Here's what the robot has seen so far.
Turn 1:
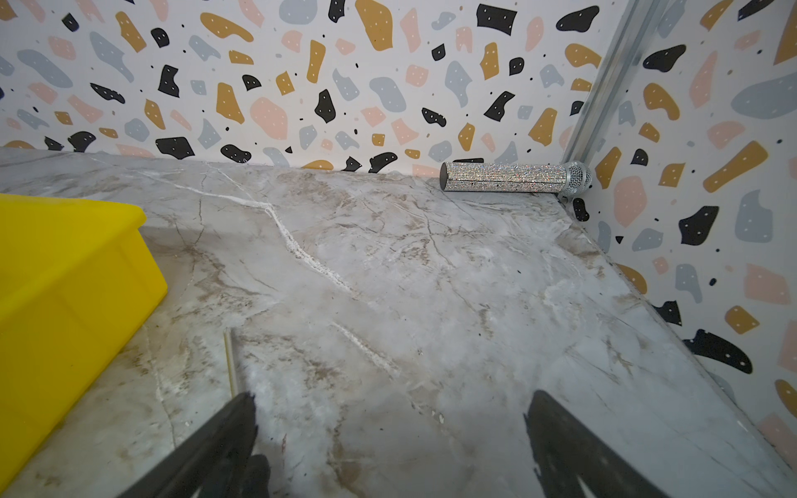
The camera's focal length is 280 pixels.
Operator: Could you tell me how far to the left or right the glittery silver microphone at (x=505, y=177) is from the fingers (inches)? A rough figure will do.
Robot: I'd say 7 inches to the right.
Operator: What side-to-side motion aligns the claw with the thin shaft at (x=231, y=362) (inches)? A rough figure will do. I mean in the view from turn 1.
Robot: 4 inches to the left.
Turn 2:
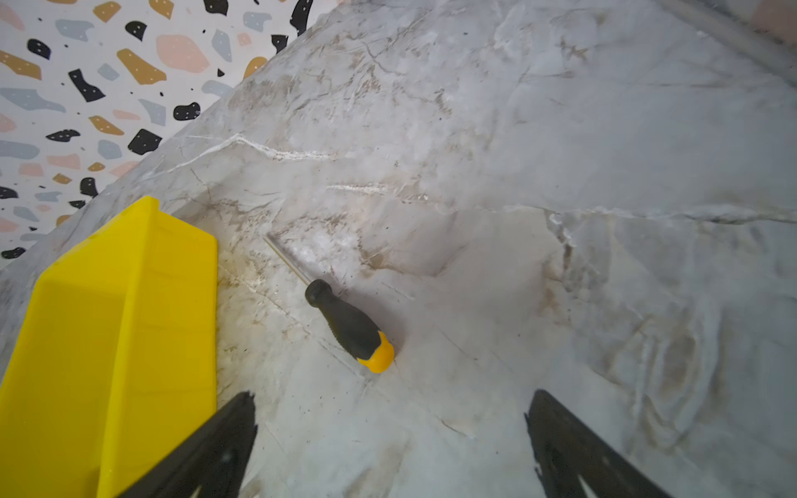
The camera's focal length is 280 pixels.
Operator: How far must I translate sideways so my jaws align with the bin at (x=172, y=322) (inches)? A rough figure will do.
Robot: 7 inches to the left, approximately.
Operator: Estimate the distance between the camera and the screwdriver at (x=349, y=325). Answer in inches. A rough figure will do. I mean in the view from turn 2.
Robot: Its depth is about 7 inches.
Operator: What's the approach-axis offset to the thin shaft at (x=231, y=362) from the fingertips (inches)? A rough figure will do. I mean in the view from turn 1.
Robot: About 3 inches.
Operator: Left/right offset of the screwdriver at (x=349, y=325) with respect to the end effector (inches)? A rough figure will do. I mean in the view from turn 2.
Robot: It's 1 inch to the left.
